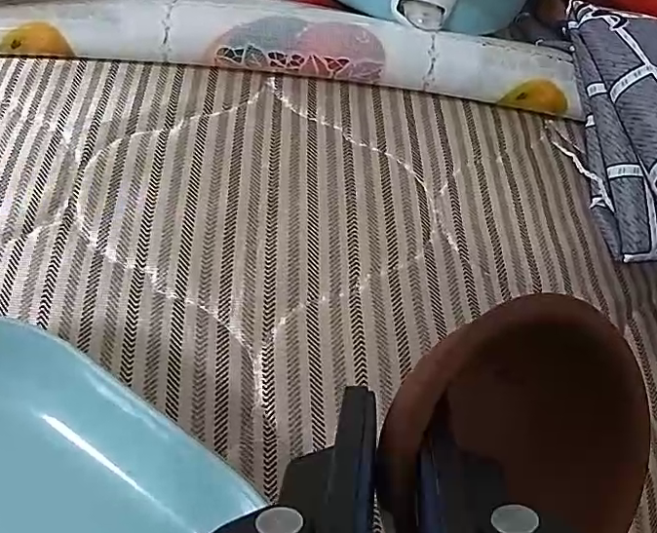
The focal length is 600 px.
how much further back is the point at (517, 152) compared to the point at (70, 225)
Use inches. Tell me briefly. Something like 2.8 in.
In this picture, how far from the camera is the point at (370, 485) in inches? Tell me briefly. Roughly 3.6 in.
Which of the point at (342, 278) and the point at (571, 124) is at the front, depth-wise? Tell me briefly. The point at (342, 278), it seems.
Depth estimate for the point at (118, 347), please. Use inches. Tell me briefly. Looks like 7.5 in.
Please tell me the depth of the point at (76, 419) as seen from the camera. Use inches. Answer in a sentence. It's about 6.0 in away.
The point at (571, 124) from the point at (517, 152), distance in inches? Answer in a sentence. I'd say 2.0 in.
